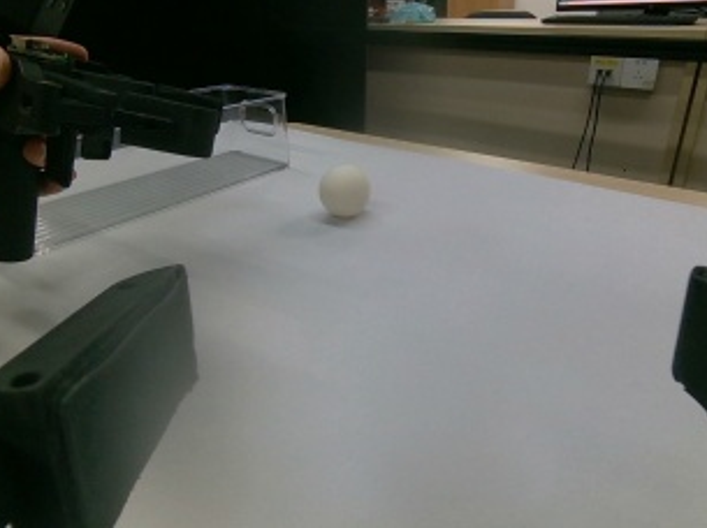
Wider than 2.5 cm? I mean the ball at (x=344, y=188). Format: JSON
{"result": true}
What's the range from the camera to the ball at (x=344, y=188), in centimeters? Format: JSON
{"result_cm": 37.8}
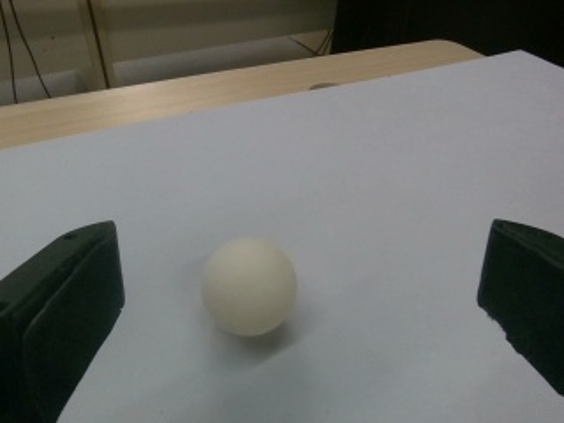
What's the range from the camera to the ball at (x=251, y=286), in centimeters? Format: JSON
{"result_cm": 14.5}
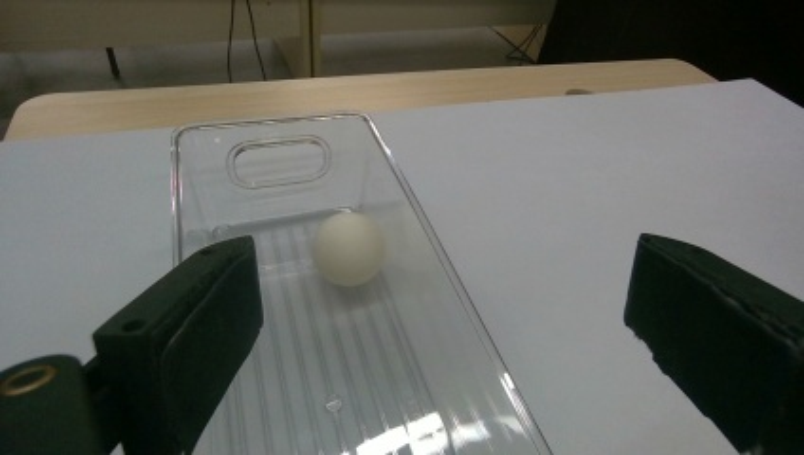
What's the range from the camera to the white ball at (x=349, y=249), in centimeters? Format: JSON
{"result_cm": 22.0}
